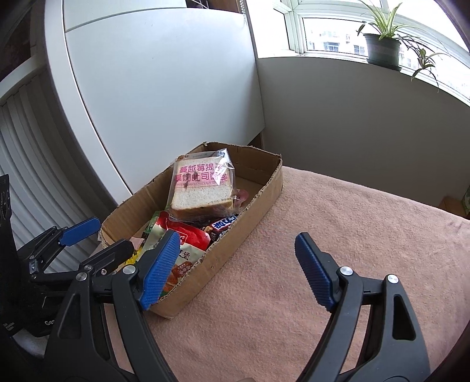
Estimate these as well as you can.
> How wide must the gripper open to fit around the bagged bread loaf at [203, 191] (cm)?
Approximately 8.7 cm.
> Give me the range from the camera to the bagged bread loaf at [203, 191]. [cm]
It's about 22.4 cm away.
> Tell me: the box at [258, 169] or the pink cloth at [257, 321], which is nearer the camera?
Looks like the pink cloth.
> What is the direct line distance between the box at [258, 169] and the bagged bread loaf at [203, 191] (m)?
~0.108 m
